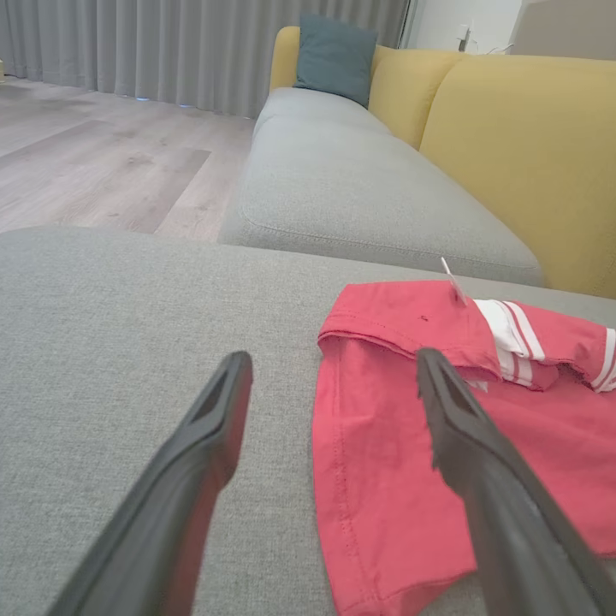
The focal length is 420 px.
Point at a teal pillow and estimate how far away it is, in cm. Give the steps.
Location: (337, 45)
Edges: (298, 55), (370, 64)
Apparent size = √((370 - 298)² + (64 - 55)²) = 73 px
True size ≈ 43.7 cm
Depth = focal length · true size / apparent size = 420 · 43.7 / 73 = 251.4 cm
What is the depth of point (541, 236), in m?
0.81
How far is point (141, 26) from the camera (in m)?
3.06
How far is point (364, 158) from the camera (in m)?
0.98
